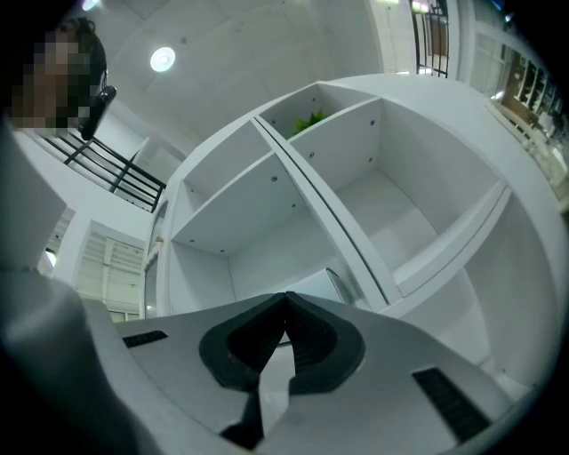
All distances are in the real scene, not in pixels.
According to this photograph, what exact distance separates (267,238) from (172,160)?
13.407 ft

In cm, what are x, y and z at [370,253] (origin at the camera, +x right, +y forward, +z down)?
(8.6, 12.2, 2.7)

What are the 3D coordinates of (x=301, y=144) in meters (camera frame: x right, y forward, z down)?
(0.032, 0.252, -0.173)

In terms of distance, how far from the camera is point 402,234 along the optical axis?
29.1 cm

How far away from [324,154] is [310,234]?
226 mm

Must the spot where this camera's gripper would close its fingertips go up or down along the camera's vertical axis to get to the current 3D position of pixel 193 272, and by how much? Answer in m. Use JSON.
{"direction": "down", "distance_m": 0.080}

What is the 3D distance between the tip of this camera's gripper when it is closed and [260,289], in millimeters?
342

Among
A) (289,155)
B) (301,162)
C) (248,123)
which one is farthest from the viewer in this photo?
(248,123)

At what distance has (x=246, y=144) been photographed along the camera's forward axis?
47.3 cm

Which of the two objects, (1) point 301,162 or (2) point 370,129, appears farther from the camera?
(2) point 370,129

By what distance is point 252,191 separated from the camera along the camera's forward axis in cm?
30.9

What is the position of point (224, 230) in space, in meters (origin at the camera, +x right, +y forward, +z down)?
(-0.185, 0.382, 0.009)

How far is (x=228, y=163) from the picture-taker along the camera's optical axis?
1.665 ft

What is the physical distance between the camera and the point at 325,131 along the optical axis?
0.790 feet

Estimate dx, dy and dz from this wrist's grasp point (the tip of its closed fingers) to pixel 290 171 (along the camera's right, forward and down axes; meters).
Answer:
(0.014, 0.105, -0.146)

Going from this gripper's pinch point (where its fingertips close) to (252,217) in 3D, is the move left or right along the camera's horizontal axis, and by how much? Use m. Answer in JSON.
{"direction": "left", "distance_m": 0.092}

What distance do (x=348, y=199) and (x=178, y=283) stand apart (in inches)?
21.42

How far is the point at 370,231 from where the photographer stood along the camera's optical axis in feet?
1.092

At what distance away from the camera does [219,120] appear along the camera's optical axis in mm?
2772

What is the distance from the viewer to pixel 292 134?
486mm

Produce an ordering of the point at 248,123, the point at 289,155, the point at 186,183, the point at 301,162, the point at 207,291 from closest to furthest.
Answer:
the point at 301,162 → the point at 289,155 → the point at 207,291 → the point at 248,123 → the point at 186,183

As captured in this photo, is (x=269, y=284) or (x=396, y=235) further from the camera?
(x=269, y=284)

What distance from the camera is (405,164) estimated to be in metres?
0.259

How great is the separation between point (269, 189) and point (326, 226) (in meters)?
0.212

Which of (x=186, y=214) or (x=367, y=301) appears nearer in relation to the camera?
(x=367, y=301)

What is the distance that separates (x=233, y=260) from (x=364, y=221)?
1.552 ft

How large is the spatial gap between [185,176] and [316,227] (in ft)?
1.877
